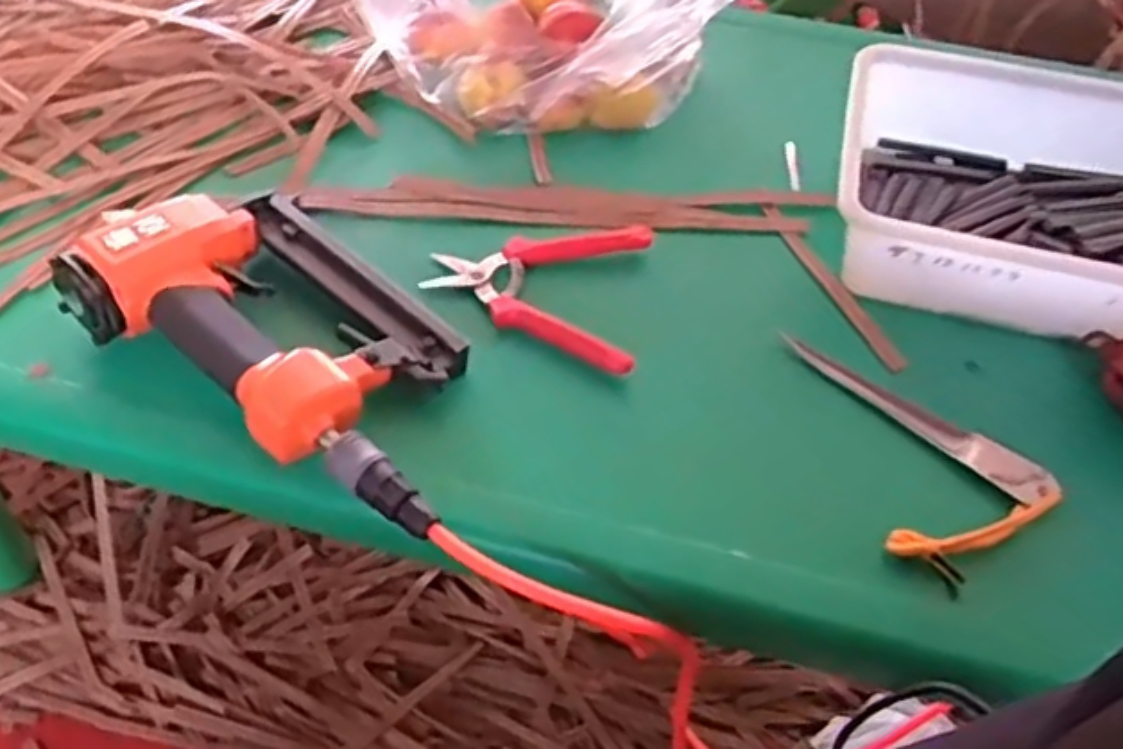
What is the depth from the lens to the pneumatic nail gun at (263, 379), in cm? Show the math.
Opposite edges: (53, 261), (467, 356)
Real size across the view ~ 25.9 cm
Size in the image = sqrt((467 - 53)**2 + (356 - 261)**2) = 425 px
Focal length ~ 1030 px
Distance from the camera = focal length * real size / size in the image = 1030 * 25.9 / 425 = 62.8 cm
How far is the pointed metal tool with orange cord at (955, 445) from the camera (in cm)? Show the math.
Opposite edges: (781, 337), (1061, 497)
Real size across the view ~ 18.6 cm
Size in the image = sqrt((1061 - 781)**2 + (497 - 337)**2) = 322 px
Distance from the camera = focal length * real size / size in the image = 1030 * 18.6 / 322 = 59.5 cm
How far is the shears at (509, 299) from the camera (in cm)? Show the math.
Opposite edges: (434, 253), (637, 251)
Real size across the view ~ 13.5 cm
Size in the image = sqrt((637 - 434)**2 + (253 - 251)**2) = 203 px
Distance from the camera = focal length * real size / size in the image = 1030 * 13.5 / 203 = 68.5 cm
